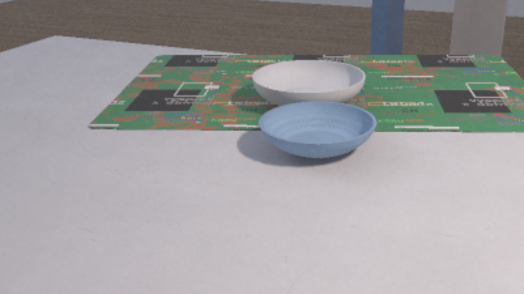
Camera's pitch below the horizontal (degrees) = 24
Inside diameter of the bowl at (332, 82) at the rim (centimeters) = 11.7
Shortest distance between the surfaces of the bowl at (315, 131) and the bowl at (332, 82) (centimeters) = 0.9
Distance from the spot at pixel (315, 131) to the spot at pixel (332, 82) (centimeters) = 13.2
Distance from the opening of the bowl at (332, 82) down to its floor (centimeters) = 2.5
